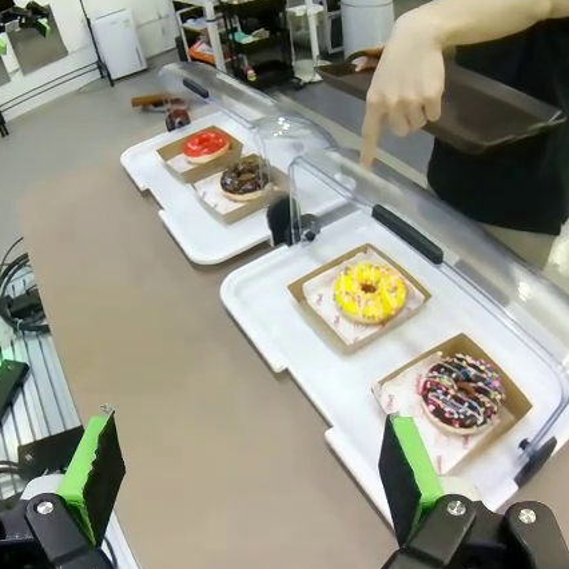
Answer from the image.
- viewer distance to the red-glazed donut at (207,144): 93 centimeters
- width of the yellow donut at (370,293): 9 centimeters
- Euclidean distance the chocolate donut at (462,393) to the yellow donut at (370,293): 20 centimeters
